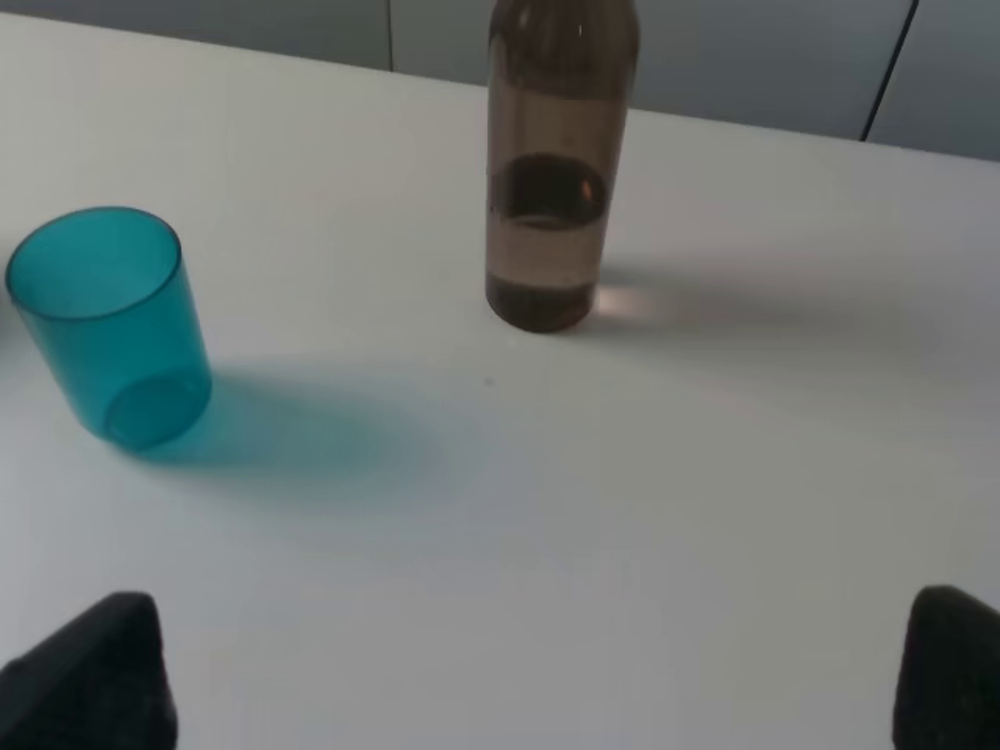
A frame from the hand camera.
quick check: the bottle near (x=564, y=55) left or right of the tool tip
right
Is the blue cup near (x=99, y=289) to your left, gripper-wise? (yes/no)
yes
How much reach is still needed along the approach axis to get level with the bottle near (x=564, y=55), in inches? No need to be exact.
12
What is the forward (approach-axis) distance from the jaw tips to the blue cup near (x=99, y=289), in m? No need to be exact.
0.32
